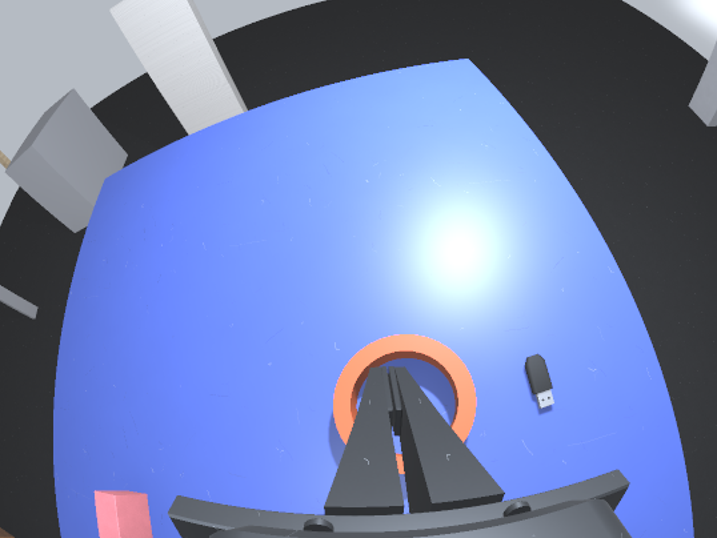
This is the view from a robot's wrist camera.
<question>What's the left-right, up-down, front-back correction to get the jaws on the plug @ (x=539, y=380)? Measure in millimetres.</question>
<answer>right by 126 mm, down by 62 mm and forward by 90 mm</answer>
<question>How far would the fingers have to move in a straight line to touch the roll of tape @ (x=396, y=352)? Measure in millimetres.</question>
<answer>122 mm</answer>
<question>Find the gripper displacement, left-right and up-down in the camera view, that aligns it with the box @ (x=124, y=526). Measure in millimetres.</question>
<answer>left by 219 mm and down by 194 mm</answer>
